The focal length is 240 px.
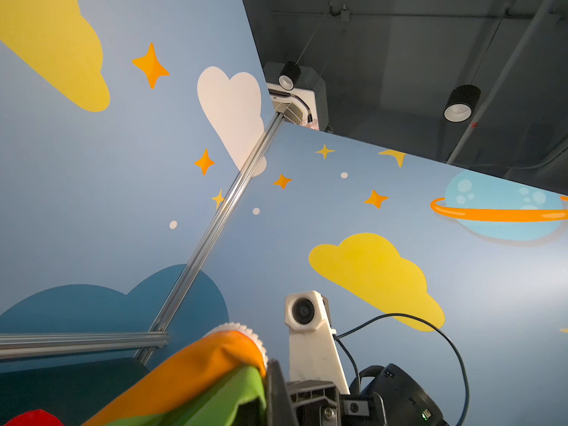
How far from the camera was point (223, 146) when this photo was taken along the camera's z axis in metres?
0.687

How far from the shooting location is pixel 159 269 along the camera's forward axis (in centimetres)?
62.2

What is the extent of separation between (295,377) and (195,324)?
1.875 feet

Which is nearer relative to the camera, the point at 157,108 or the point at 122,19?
the point at 122,19

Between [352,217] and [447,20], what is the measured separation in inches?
74.70

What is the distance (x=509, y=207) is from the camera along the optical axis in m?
0.629

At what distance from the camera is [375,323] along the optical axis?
585mm

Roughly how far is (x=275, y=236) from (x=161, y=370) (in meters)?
0.631

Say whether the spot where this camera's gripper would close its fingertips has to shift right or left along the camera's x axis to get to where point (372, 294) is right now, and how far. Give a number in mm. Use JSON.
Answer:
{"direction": "right", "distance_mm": 229}

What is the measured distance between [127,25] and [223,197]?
437mm

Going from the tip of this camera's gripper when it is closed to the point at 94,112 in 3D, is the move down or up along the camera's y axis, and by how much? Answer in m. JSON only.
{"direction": "up", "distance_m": 0.221}

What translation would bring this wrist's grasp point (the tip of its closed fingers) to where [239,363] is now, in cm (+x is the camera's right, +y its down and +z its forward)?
(-0.7, -0.3, -0.1)

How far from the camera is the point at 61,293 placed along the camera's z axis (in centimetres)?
42.8

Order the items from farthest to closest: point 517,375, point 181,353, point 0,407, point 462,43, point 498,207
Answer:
point 462,43 → point 498,207 → point 517,375 → point 0,407 → point 181,353

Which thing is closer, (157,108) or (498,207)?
(157,108)

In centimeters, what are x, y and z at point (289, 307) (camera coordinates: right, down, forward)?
(0.4, 8.2, 21.5)

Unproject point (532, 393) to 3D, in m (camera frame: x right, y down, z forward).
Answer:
(0.483, 0.329, 0.493)

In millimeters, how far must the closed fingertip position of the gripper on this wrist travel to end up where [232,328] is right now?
20

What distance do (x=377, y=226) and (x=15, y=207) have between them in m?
0.753

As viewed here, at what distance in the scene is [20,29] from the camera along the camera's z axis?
0.301m

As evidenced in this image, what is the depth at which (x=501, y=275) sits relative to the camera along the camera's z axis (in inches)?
22.74

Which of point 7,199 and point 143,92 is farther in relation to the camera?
point 143,92

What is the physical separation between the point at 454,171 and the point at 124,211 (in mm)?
822

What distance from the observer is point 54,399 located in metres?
0.390

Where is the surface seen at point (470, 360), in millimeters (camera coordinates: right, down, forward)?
(393, 295, 528)

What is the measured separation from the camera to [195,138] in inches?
23.30

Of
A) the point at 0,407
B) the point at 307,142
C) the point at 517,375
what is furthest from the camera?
the point at 307,142
